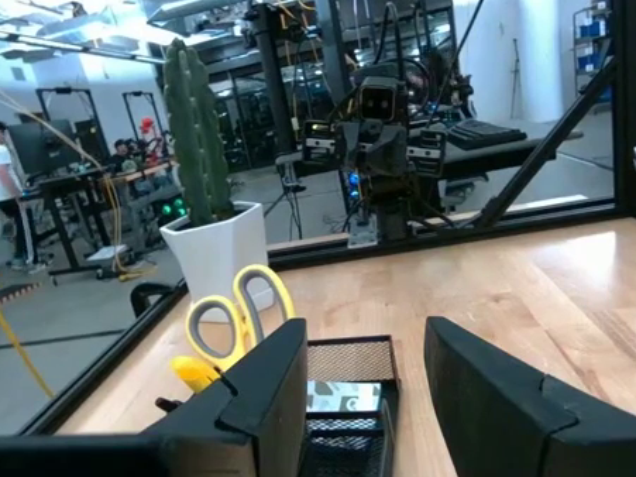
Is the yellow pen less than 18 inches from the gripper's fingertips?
yes
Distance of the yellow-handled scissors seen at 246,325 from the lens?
12.2 inches
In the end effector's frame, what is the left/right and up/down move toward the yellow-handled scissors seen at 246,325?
2.4 inches left and 3.8 inches down
